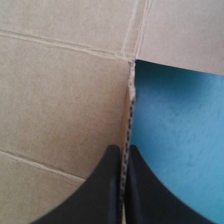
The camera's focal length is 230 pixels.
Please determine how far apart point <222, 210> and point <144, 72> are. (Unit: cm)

That's roughly 16.0 cm.

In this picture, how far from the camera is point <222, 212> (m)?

0.235 m or so.

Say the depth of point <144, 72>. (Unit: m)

Looks like 0.238 m.

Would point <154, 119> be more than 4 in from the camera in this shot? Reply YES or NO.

YES.

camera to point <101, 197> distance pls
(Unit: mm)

It's 74 mm away.

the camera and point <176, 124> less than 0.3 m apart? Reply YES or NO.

YES.

